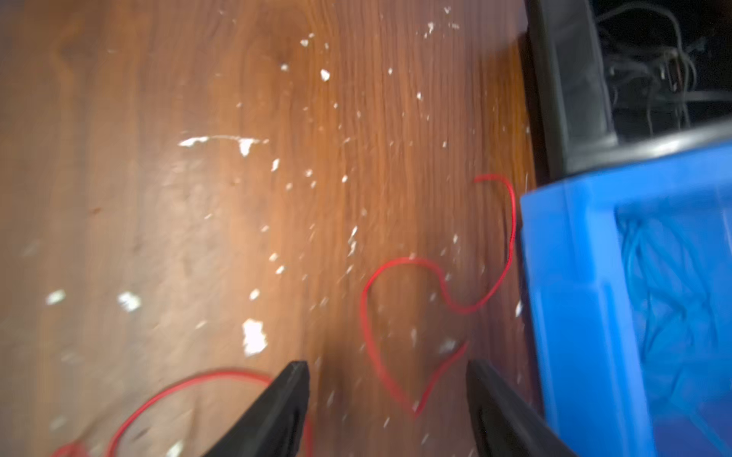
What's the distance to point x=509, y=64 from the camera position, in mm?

187 millimetres.

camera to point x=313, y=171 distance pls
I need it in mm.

134 millimetres.

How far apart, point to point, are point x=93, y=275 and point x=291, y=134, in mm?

99 millimetres.

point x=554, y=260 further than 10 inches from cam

No.

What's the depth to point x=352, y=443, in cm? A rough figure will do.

12 centimetres.

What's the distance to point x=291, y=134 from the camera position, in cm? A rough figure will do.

13 centimetres.

